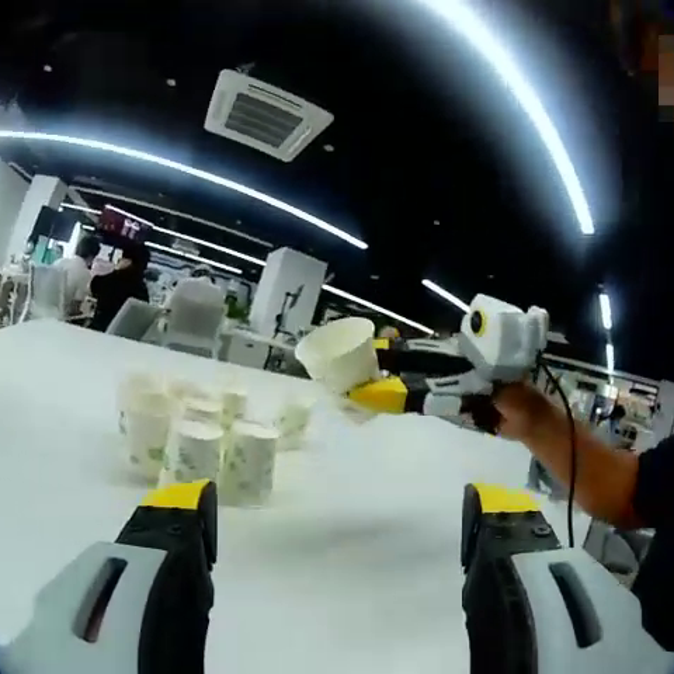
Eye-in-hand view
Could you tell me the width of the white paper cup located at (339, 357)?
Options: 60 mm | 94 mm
60 mm
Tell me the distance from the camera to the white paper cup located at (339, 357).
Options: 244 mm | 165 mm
244 mm
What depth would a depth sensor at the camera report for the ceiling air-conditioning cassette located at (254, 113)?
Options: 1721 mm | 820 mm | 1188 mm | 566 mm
1721 mm
